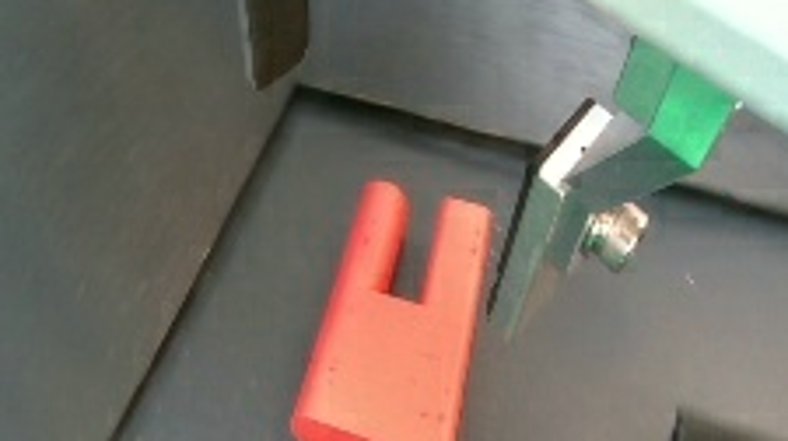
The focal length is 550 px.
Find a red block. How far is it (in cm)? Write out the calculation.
Pixel: (386, 372)
Endpoints: (328, 319), (468, 354)
Apparent size = sqrt((468 - 328)^2 + (354 - 319)^2) = 144 px
Actual size: about 5.7 cm
Depth = focal length * actual size / apparent size = 550 * 5.7 / 144 = 21.8 cm
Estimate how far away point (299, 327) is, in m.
0.255
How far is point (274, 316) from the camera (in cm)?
25.9
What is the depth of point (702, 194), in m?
0.276
